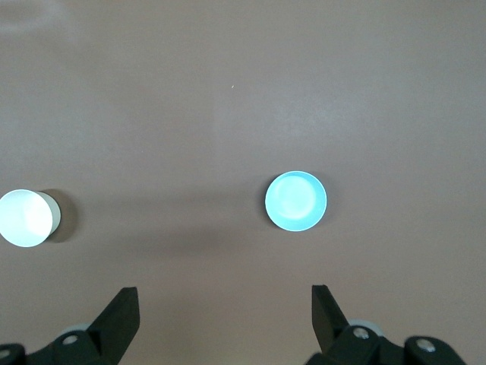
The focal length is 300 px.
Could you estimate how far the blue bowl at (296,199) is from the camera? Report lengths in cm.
roughly 61.2 cm
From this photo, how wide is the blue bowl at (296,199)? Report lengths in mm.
roughly 120 mm
